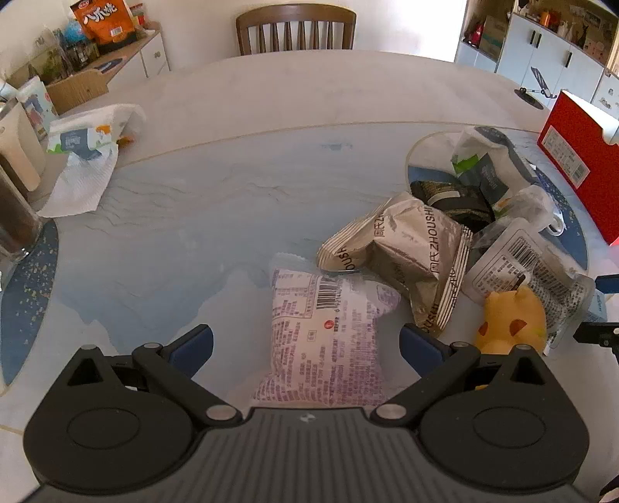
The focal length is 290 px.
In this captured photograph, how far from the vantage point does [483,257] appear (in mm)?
176

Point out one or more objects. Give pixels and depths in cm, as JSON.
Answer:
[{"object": "silver-brown snack bag", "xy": [409, 252], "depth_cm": 16.0}, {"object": "wooden chair", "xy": [296, 13], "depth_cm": 78.4}, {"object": "purple-printed snack packet", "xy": [329, 336], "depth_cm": 13.0}, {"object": "round table", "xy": [270, 96], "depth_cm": 34.0}, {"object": "yellow duck toy", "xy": [510, 321], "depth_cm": 13.3}]

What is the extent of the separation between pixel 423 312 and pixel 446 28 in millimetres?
1410

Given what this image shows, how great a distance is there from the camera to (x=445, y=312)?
0.163m

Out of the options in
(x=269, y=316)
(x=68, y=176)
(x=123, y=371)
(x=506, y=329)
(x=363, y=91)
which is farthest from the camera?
(x=363, y=91)

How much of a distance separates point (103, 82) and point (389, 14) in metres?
1.090

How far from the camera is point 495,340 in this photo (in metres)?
0.135

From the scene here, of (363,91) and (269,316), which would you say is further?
(363,91)

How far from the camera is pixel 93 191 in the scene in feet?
0.787

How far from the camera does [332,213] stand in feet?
0.744

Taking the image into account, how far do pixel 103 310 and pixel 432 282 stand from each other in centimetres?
22.8

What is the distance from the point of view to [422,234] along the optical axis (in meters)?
0.163

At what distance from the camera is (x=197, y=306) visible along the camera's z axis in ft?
0.599

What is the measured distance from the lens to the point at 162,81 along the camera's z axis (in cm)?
40.7

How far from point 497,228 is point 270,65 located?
436 mm

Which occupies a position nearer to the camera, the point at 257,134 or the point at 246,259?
the point at 246,259

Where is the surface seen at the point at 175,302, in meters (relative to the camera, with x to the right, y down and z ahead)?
(-0.091, 0.031, 0.184)

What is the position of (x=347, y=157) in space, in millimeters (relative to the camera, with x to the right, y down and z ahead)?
(40, -96, 267)
